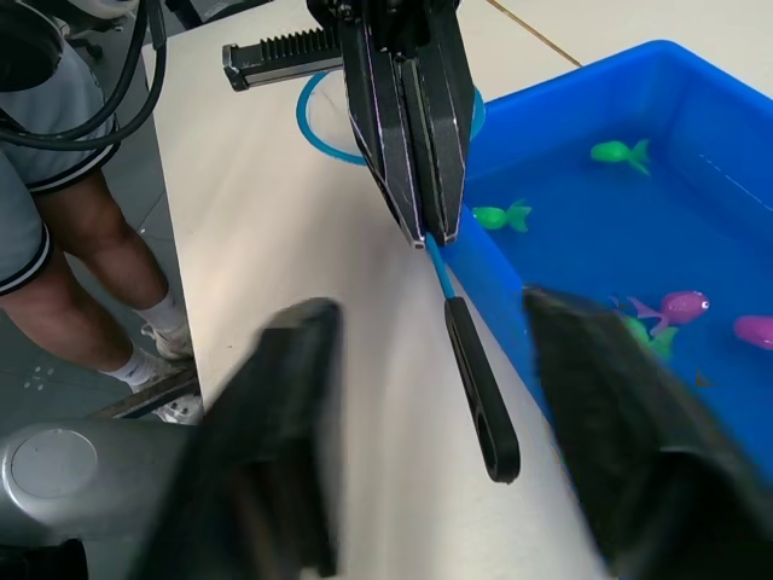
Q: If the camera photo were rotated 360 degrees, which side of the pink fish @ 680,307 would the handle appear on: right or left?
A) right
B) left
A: B
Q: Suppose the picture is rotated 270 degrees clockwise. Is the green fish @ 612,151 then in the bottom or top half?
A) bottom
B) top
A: B
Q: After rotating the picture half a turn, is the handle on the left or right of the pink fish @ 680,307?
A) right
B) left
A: A
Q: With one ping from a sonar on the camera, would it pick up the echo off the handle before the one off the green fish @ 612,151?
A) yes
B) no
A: A
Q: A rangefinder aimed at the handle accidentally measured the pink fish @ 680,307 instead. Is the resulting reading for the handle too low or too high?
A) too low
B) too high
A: B
